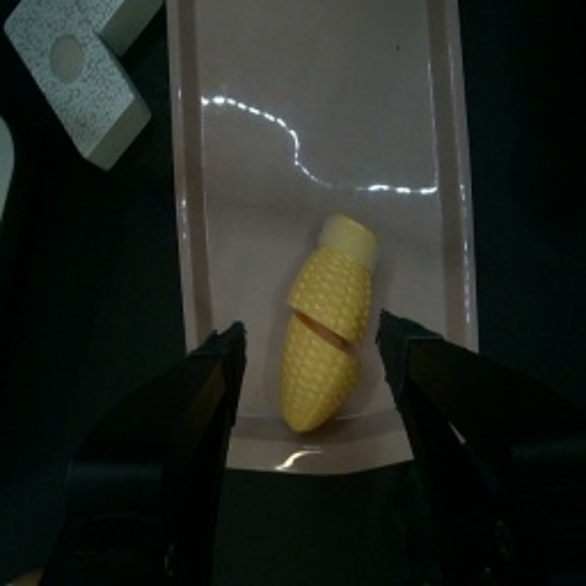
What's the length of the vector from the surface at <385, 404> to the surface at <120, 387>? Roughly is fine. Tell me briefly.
About 16 cm apart.
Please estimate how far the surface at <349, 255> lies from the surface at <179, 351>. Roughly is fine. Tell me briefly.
Roughly 11 cm.
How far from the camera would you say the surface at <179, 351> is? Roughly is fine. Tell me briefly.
Maybe 22 cm.
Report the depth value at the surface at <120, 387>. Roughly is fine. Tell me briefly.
Around 22 cm.
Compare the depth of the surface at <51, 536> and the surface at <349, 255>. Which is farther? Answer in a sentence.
The surface at <51, 536> is further away.
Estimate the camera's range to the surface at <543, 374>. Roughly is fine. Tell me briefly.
21 cm.
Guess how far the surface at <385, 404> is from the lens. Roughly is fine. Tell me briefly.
Roughly 22 cm from the viewpoint.
